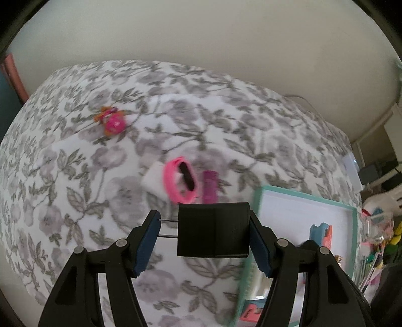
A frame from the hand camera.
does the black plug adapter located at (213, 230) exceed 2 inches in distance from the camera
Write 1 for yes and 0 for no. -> 1
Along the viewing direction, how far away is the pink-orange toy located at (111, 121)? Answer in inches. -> 8.3
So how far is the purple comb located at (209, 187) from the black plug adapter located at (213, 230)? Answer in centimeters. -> 12.2
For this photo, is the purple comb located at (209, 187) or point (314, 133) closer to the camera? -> purple comb located at (209, 187)
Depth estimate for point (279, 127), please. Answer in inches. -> 11.7
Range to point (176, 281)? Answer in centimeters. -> 16.8
